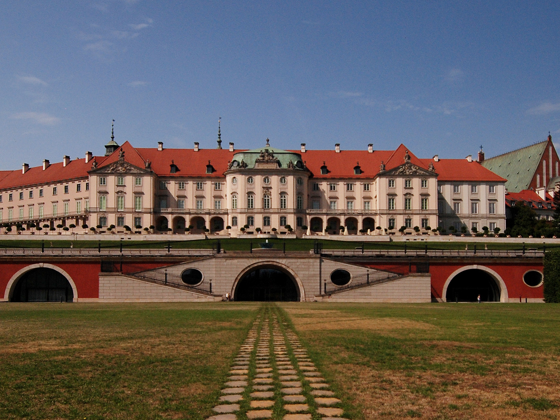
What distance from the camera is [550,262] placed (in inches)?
2020

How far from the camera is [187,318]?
27.6 metres

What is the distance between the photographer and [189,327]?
2345 cm

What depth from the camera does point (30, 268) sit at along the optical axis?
5088 centimetres

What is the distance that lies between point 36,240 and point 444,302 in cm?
4619

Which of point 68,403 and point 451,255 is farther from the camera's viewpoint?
point 451,255

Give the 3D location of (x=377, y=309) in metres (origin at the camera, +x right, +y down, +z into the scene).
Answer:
(5.38, 5.49, 35.47)

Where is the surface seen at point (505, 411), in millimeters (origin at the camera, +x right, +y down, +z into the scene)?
(3680, 3287, 10489)

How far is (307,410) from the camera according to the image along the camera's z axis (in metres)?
10.3

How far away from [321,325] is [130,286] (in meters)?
28.6

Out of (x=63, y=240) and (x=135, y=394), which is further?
(x=63, y=240)

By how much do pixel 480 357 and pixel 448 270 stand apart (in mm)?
38529

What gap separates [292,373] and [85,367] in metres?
4.57

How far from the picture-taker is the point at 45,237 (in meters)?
74.8

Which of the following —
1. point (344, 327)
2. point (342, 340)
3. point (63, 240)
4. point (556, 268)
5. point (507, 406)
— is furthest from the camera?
point (63, 240)

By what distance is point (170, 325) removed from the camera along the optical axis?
79.7ft

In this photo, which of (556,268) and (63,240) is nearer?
(556,268)

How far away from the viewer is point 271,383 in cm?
1234

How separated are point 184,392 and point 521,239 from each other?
7300cm

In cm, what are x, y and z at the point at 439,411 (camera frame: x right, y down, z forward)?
(260, 327, 1045)

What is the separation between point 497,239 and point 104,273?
49.6m

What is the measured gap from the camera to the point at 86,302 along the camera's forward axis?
160 ft

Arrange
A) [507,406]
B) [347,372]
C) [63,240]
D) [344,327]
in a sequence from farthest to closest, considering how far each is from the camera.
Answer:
[63,240], [344,327], [347,372], [507,406]
